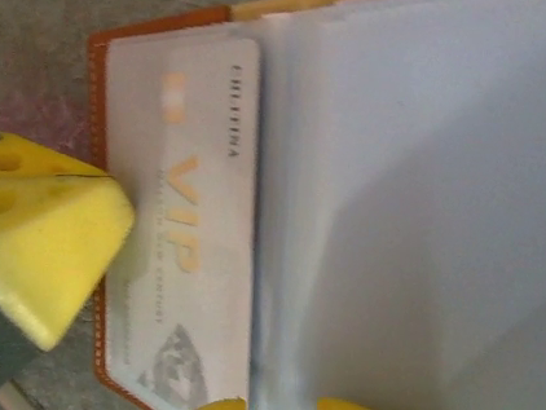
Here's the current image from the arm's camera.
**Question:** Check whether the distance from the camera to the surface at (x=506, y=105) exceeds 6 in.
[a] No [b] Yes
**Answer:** a

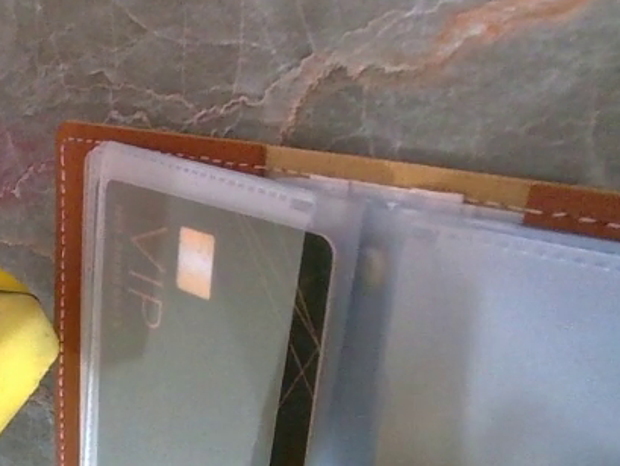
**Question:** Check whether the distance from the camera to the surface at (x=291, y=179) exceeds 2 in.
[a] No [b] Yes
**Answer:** b

